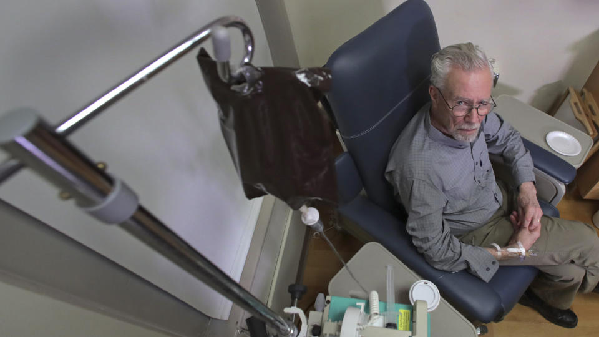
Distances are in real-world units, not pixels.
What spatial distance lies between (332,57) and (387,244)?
0.64 metres

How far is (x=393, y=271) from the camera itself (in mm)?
1057

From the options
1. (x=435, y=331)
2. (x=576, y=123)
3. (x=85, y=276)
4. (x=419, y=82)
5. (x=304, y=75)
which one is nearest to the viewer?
(x=304, y=75)

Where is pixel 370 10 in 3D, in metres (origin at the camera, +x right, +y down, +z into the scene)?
(0.38, -0.83, 1.80)

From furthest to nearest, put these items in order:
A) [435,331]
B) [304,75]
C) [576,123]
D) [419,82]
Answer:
[576,123], [419,82], [435,331], [304,75]

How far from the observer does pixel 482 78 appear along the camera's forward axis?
1112 mm

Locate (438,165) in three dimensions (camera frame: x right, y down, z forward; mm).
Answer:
(473, -10, 1155)

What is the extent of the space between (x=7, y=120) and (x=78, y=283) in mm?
415

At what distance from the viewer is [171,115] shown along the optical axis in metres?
0.85

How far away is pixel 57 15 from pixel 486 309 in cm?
121

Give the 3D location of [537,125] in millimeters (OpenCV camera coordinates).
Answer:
(1054, -189, 1500)

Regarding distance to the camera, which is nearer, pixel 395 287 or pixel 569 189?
pixel 395 287

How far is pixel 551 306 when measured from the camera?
4.98 feet

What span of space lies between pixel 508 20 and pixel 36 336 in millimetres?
2062

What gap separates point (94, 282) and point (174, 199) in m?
0.29

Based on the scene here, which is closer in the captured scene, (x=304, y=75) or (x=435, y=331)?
(x=304, y=75)

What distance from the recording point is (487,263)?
3.69 feet

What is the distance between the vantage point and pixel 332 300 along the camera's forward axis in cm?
93

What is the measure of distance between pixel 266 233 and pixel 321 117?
1.01 metres

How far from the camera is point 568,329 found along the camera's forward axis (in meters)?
1.53

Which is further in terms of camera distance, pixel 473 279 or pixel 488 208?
pixel 488 208

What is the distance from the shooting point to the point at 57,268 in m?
0.52

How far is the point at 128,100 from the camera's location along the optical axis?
2.28ft
